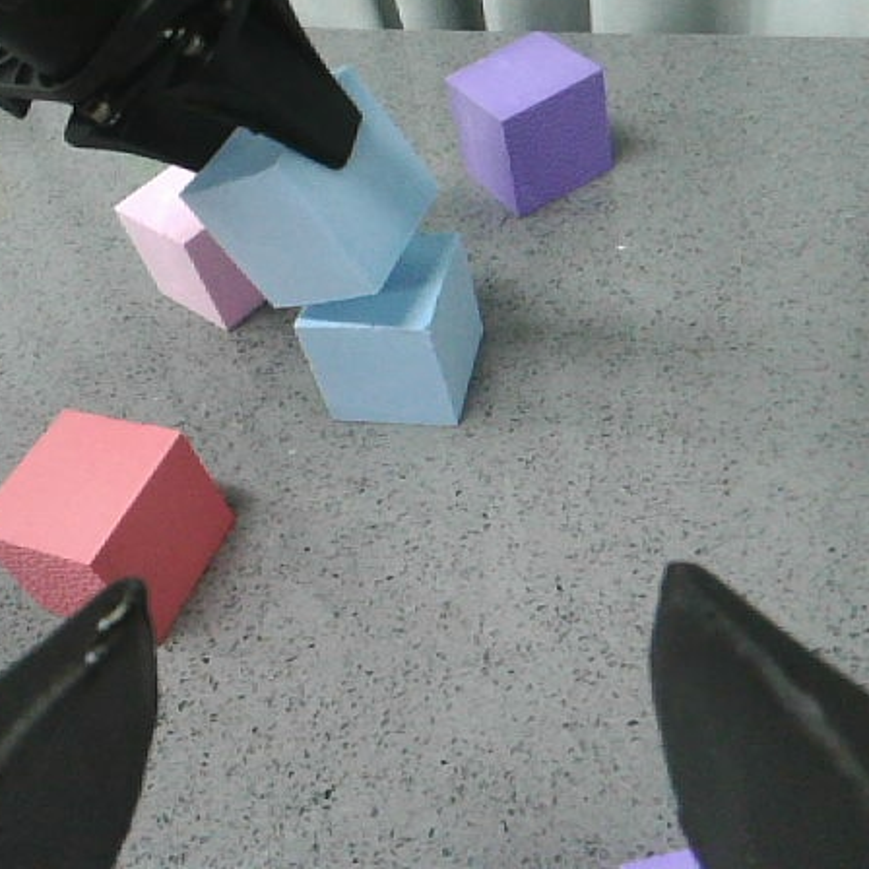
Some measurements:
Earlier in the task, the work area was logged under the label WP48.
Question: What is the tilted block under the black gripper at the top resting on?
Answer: another light blue cube

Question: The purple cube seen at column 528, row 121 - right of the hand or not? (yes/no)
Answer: Yes

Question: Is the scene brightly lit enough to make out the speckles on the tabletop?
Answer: yes, it's well lit

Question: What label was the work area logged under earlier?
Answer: The work area was logged under the label WP48.

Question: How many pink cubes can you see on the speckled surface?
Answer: one

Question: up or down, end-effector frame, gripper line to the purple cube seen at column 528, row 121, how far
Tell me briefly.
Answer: Jog 2.5 centimeters up.

